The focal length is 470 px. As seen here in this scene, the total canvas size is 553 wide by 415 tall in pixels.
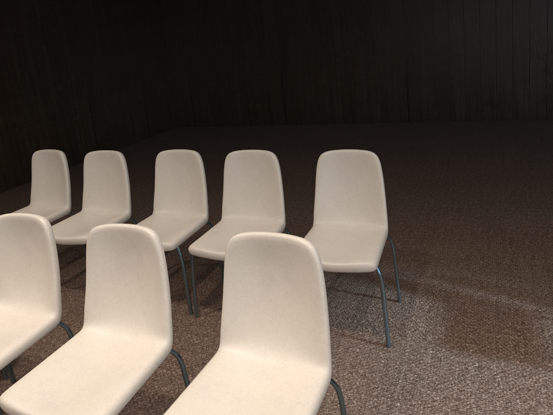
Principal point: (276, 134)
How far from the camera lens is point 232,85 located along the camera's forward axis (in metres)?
8.70

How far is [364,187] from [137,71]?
655cm

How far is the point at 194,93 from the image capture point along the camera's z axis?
9.08 meters

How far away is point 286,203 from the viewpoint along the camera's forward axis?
4.52 meters

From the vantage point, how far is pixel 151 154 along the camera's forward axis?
7.27 meters

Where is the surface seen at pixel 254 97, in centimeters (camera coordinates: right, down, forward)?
(-41, -67, 859)

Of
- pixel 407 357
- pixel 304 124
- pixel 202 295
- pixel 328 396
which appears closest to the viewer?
pixel 328 396

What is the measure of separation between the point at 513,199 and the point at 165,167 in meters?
2.93

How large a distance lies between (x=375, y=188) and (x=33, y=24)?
5.72 metres

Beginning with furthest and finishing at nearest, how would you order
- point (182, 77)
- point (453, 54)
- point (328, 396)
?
point (182, 77), point (453, 54), point (328, 396)

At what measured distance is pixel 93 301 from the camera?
1.98 m

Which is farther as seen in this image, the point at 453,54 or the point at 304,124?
the point at 304,124

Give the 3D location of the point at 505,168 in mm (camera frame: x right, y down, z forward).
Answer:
(2355, 354, 4862)

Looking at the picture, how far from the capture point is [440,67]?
721 cm

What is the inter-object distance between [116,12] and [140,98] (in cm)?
152

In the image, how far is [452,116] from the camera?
24.0ft

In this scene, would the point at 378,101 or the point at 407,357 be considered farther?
the point at 378,101

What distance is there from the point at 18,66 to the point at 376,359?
5.88 m

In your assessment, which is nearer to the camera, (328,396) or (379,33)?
(328,396)

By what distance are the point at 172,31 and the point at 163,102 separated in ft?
4.46

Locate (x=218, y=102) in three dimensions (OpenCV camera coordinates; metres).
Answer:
(-1.08, -0.59, 8.91)

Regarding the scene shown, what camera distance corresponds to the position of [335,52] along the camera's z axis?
25.6 feet

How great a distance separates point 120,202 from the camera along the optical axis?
338cm
